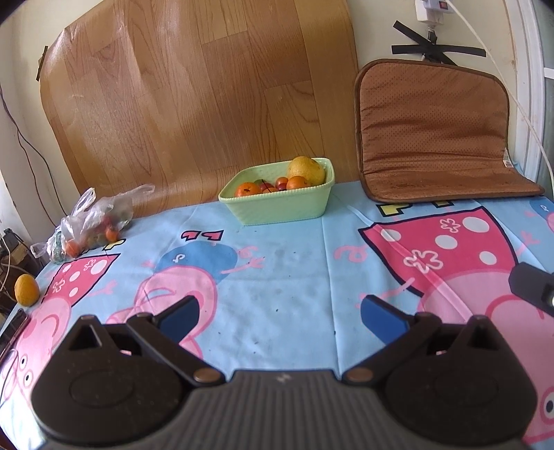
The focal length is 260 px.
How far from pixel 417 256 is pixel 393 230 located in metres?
0.059

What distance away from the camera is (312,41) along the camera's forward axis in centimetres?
34.1

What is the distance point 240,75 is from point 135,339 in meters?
0.451

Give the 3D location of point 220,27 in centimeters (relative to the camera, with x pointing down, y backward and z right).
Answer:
(-37.2, -33.5, -11.2)

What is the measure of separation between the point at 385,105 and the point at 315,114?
0.438 feet

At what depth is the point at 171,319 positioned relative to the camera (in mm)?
102

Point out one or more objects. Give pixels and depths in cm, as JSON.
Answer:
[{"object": "worktop", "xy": [294, 263], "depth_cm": 29.3}, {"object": "green basket", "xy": [280, 208], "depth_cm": 35.8}]

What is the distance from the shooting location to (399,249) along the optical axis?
27.2 cm

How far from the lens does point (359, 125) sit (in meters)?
0.439

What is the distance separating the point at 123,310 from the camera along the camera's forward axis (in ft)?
0.889

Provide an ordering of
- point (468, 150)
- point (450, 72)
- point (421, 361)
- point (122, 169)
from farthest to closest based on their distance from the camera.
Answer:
point (122, 169) → point (468, 150) → point (450, 72) → point (421, 361)

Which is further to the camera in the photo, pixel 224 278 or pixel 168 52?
pixel 168 52

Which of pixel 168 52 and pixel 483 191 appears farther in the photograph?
pixel 168 52

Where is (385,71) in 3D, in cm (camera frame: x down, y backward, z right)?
(-29.9, -36.8, 18.4)

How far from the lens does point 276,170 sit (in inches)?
19.14

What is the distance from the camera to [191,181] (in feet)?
1.762

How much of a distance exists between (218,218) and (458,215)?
14.89 inches

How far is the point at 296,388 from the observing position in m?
0.055
